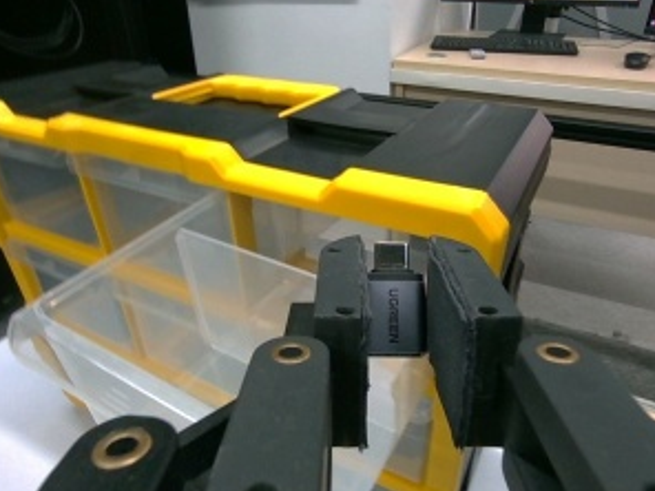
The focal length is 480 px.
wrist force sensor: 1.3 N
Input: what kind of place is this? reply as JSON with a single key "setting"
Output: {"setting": "office or lab workspace"}
Input: For this photo, is the point at (273, 445) or the open drawer at (160, 304) closer to the camera?
Output: the point at (273, 445)
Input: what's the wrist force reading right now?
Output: 1.3 N
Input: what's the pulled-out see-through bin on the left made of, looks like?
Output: clear plastic
Input: Looking at this photo, what's the depth of the point at (461, 277)? A rough figure will do.
Output: 86 millimeters
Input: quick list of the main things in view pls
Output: gripper, adapter, drawer cabinet, desk, keyboard, mouse
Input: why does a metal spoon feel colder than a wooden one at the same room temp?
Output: Metal conducts heat away from your hand faster than wood does.
